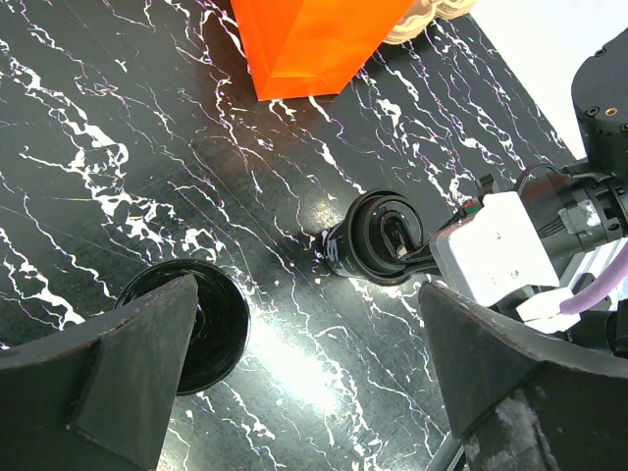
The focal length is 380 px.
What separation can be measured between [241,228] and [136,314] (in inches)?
12.73

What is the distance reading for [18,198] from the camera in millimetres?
346

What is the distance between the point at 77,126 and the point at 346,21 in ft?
0.92

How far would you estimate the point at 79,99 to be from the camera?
0.38 metres

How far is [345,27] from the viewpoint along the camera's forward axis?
355 millimetres

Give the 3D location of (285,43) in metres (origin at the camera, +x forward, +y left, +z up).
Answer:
(0.353, 0.028, 0.181)

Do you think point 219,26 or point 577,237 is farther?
point 219,26

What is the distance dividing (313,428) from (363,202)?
9.84 inches

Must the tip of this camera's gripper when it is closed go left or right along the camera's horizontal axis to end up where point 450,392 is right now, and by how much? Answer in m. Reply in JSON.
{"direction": "right", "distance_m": 0.044}

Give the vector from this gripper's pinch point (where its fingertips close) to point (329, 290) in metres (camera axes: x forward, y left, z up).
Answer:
(0.297, -0.018, -0.041)

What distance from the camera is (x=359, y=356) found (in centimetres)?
44.7

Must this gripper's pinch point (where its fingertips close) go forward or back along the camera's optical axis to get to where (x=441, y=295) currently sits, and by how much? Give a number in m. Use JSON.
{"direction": "back", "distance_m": 0.020}

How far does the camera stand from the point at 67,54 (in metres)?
0.38

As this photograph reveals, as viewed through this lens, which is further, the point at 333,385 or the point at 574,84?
the point at 333,385

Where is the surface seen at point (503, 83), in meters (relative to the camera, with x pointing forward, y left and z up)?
(0.624, -0.310, 0.256)

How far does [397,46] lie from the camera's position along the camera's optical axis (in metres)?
0.55

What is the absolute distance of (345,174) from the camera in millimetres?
481

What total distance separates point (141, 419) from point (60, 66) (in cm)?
41.1

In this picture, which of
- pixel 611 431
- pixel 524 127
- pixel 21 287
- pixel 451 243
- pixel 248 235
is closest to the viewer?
pixel 611 431

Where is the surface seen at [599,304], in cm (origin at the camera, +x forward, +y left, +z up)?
(61.4, -46.0, -10.6)

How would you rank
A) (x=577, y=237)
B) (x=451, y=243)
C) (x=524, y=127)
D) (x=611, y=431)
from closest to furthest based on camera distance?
(x=611, y=431)
(x=451, y=243)
(x=577, y=237)
(x=524, y=127)

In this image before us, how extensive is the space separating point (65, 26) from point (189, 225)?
237 mm

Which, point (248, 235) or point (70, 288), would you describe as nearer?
point (70, 288)

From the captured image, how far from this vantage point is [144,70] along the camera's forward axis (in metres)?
0.41

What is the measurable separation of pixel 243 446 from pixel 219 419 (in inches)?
1.51

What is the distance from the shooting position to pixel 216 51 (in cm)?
44.3

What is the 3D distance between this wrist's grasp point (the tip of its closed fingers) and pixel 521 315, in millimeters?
107
